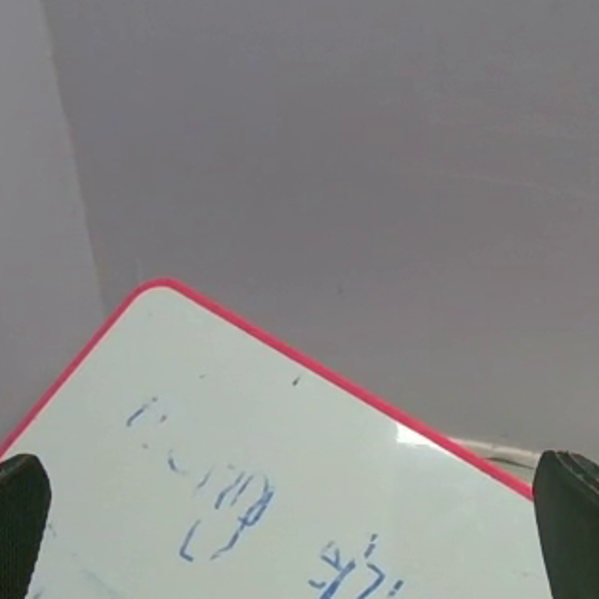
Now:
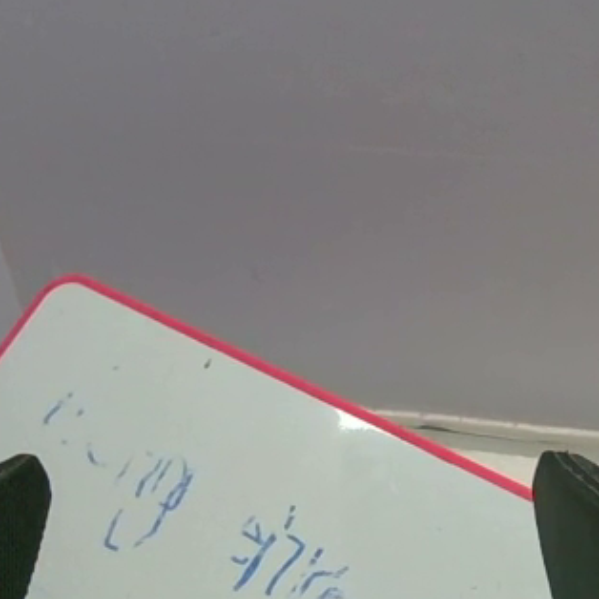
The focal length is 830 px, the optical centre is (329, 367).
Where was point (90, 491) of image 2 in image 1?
[168, 499]
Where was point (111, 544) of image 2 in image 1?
[186, 555]
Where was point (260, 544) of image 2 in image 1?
[338, 570]
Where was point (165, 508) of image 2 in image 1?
[243, 523]
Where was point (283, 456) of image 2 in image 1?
[367, 482]
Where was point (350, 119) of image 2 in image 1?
[455, 145]
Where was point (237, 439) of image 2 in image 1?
[321, 460]
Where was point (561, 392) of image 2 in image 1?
out of view
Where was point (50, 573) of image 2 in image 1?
[123, 577]
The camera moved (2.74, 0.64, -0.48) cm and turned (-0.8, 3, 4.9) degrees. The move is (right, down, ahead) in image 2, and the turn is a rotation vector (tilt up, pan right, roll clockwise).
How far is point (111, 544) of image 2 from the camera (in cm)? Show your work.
Match in image 1: (186, 555)
Lens distortion: small
Corrected for the turn = (186, 555) rotated by (0.8, -3, -4.9) degrees = (158, 558)
Shift in x = 158 - 111 = 47 px
Pixels from centre = 158 - 329 = -171 px
Depth = (focal length * move right - pixels from centre * move ahead) / shift = (830 * 2.74 - (-171) * (-0.48)) / 47 = (2274.2 - 82.08) / 47 = 2192.12 / 47 = 46.6 cm
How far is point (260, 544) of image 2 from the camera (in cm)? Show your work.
Match in image 1: (338, 570)
Lens distortion: small
Corrected for the turn = (338, 570) rotated by (0.8, -3, -4.9) degrees = (311, 558)
Shift in x = 311 - 260 = 51 px
Pixels from centre = 311 - 329 = -18 px
Depth = (focal length * move right - pixels from centre * move ahead) / shift = (830 * 2.74 - (-18) * (-0.48)) / 51 = (2274.2 - 8.64) / 51 = 2265.56 / 51 = 44.4 cm
